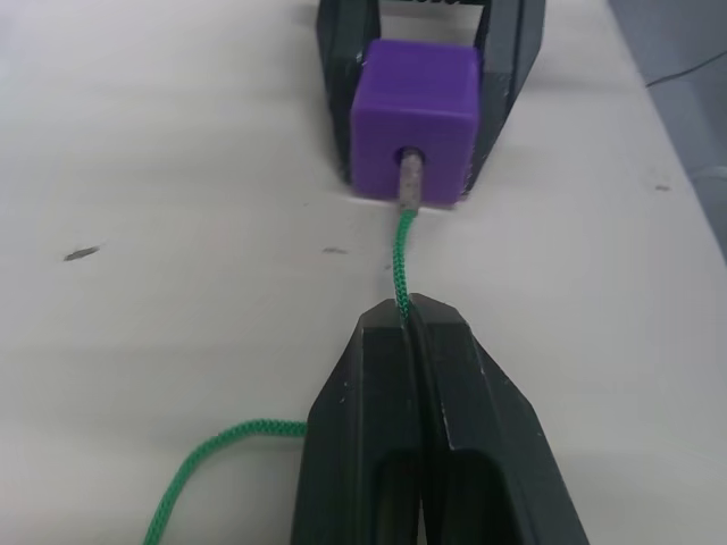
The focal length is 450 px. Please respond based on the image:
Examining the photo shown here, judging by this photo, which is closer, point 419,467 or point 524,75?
point 419,467

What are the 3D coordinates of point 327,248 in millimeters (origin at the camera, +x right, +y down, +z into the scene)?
(-10, -6, 119)

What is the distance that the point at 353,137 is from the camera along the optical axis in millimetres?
115

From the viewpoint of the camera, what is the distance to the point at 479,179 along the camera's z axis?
0.132 meters

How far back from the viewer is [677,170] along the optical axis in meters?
0.139

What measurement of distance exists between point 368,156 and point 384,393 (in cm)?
7.1

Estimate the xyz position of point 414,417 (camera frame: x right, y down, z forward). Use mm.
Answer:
(7, 20, 61)

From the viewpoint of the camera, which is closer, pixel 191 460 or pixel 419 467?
pixel 419 467

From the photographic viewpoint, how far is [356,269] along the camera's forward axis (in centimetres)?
11.5

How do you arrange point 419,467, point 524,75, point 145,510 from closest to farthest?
point 419,467, point 145,510, point 524,75

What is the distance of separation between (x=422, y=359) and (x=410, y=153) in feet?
0.200

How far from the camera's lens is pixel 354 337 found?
0.077 metres

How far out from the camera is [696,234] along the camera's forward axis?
0.126 meters

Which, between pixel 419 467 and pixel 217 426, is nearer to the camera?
pixel 419 467

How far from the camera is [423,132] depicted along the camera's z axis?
110mm

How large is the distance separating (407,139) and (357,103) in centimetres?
1.5

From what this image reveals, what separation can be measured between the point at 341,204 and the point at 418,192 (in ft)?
0.074

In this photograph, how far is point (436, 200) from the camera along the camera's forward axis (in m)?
0.123

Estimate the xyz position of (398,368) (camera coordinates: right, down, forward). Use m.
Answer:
(0.005, 0.015, 0.068)

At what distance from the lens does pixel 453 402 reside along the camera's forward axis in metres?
0.062

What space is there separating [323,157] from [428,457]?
9.8 centimetres

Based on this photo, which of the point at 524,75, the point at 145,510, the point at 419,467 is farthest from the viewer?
the point at 524,75
